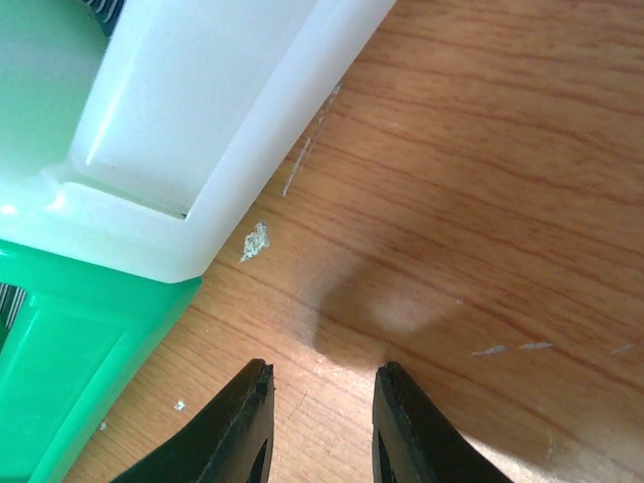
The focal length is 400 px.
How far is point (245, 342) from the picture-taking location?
0.12 m

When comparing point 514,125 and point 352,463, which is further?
point 352,463

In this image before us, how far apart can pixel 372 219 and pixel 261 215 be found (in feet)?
0.10

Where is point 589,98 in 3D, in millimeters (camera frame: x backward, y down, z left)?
(-67, -24, -45)

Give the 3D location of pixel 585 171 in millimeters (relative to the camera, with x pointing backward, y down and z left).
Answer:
(-69, -12, -46)

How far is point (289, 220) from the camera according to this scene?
101 millimetres

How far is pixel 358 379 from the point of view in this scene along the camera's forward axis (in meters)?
0.10

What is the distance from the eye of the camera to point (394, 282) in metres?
0.09

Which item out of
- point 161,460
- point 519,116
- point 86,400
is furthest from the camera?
point 86,400

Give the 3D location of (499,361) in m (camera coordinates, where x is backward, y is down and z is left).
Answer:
(-0.083, 0.025, -0.037)

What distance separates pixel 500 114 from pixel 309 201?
0.147 ft

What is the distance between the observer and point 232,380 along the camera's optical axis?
77mm

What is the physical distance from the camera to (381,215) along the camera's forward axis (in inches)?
3.50

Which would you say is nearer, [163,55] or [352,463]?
[163,55]

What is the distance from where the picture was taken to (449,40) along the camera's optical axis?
0.246 ft

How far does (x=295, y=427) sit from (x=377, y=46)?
10.1cm

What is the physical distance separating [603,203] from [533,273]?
0.67 inches

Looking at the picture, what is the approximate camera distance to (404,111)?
8.2 cm

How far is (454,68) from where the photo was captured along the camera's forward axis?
0.248 ft

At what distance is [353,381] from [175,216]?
0.06 meters

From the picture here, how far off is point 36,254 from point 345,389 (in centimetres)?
7.5

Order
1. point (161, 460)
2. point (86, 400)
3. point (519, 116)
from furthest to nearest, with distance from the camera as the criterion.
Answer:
1. point (86, 400)
2. point (519, 116)
3. point (161, 460)
